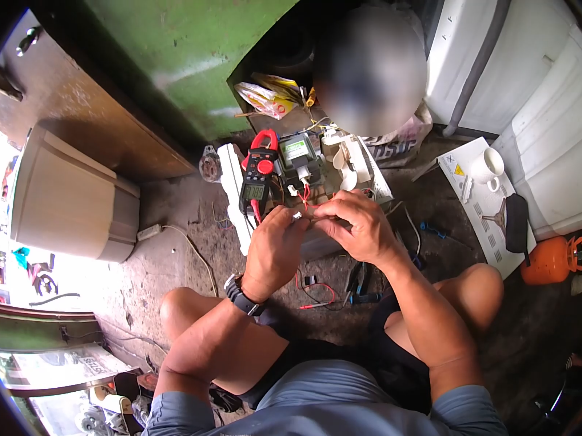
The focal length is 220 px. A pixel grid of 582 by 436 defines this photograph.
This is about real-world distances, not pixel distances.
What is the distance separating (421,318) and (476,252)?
0.68 metres

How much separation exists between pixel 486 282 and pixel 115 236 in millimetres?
1351

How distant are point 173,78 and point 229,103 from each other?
22.4cm

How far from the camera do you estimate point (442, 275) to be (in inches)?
27.11

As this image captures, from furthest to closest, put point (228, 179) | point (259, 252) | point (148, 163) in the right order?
point (148, 163)
point (228, 179)
point (259, 252)

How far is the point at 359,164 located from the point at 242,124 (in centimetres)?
56.5

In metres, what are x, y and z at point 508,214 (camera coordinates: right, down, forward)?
(0.681, -0.006, 0.451)

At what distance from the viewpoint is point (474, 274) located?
0.31m

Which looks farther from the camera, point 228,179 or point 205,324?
point 228,179

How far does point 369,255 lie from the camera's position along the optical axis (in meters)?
0.31

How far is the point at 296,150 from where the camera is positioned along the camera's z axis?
1.380 ft

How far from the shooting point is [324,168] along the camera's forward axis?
1.698 feet

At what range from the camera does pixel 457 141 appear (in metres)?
0.78

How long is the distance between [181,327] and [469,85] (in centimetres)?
93.0

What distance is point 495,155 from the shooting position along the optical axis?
1.439 feet

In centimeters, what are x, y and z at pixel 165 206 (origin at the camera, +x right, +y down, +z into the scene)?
(-63.4, -5.6, 99.8)

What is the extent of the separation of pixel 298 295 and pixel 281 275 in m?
0.53

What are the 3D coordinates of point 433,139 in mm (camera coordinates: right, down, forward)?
(616, -344, 786)

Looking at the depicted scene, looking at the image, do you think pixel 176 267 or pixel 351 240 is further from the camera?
pixel 176 267

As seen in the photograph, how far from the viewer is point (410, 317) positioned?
0.29 m

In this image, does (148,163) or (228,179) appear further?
(148,163)

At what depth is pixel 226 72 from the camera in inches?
21.35

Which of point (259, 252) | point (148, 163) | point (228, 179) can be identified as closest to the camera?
point (259, 252)
